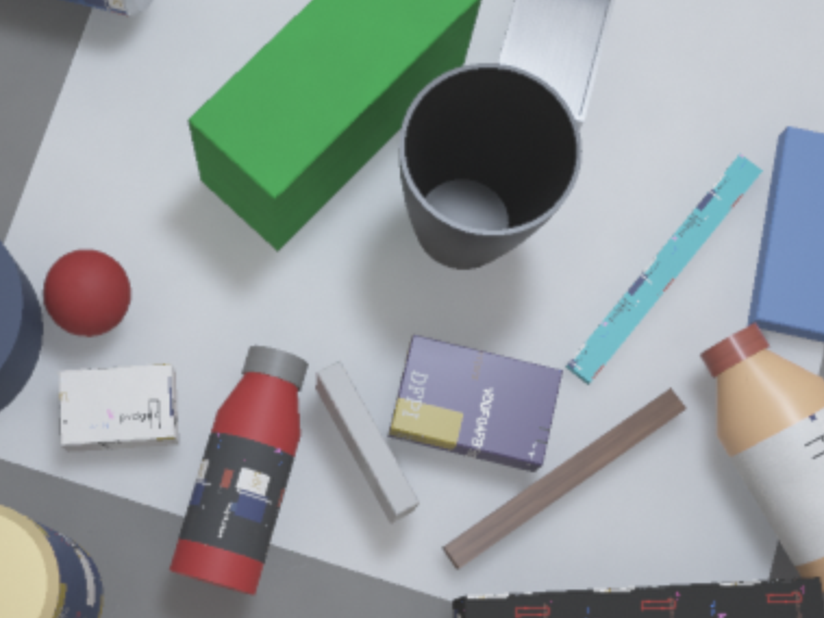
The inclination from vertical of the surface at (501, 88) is 5°.
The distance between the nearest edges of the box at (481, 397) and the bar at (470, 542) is 4 mm.
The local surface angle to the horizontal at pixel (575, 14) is 0°.
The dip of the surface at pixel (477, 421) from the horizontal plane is 0°.
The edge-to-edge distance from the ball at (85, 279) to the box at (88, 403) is 16 mm.
